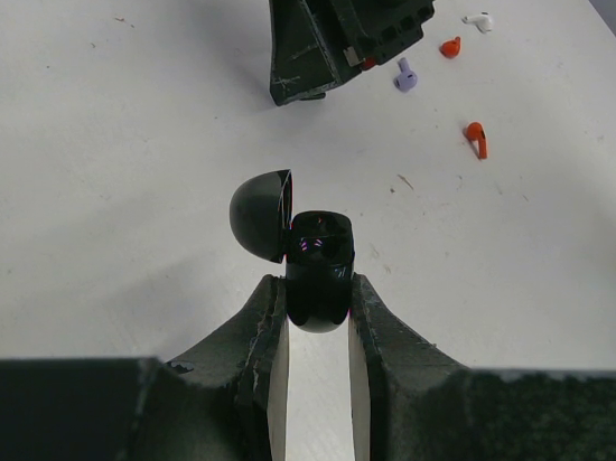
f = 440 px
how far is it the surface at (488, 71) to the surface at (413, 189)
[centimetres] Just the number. 18.6
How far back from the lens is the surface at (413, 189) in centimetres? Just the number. 32.4
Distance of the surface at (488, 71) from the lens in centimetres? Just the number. 42.1
